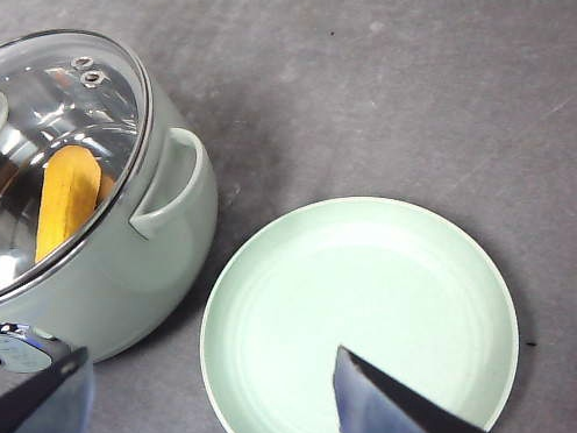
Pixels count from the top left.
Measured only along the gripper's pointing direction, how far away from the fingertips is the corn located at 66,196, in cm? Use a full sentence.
In the gripper's forward direction, the gap from the tips to the corn located at 66,196 measures 28.4 cm.
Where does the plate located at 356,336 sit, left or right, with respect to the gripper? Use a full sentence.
With respect to the fingers, the plate located at 356,336 is located on the right.
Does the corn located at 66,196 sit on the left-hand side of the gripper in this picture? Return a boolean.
true
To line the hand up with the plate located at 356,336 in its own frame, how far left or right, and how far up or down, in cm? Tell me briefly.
Move the gripper 9.9 cm right and 10.8 cm down.
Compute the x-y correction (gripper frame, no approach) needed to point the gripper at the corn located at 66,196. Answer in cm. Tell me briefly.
Move the gripper 11.4 cm left and 3.0 cm down.
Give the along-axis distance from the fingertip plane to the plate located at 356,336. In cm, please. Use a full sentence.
The remaining forward travel before the fingers are even with the plate located at 356,336 is 20.2 cm.
